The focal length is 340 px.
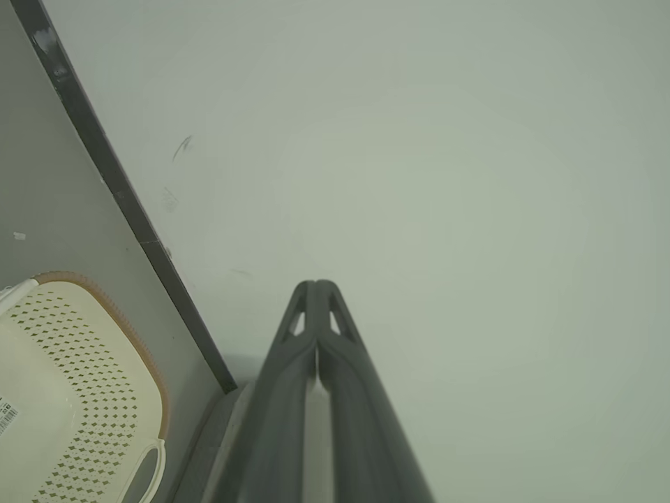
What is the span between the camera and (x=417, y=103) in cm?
46.6

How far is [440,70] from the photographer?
1.443ft

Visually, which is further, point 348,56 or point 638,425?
point 638,425

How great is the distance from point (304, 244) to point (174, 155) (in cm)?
26.5

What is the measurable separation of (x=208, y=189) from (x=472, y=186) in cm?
43.1

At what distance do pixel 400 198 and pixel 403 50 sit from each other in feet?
0.684

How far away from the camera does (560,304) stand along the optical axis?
2.004ft

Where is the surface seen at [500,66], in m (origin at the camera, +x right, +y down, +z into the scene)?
(0.211, -0.236, 0.427)

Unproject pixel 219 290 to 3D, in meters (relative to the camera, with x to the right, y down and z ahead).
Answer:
(-0.239, 0.082, 0.701)

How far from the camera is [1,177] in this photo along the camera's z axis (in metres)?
0.398

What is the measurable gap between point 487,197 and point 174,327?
25.77 inches

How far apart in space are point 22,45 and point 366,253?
0.610 metres

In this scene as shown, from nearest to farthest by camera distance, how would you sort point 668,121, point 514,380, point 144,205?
point 668,121, point 144,205, point 514,380

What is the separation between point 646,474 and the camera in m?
0.867

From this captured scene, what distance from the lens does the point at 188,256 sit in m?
0.659

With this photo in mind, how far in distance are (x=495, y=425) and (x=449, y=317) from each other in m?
0.376

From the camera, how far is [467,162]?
1.640 feet

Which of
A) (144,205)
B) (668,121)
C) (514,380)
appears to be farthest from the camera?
(514,380)

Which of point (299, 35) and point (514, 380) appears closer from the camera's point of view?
point (299, 35)

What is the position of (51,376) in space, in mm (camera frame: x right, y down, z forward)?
(-382, 169, 433)

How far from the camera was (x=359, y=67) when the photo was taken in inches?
17.66

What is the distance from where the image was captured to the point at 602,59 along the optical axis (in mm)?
403

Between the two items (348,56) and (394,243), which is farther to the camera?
(394,243)
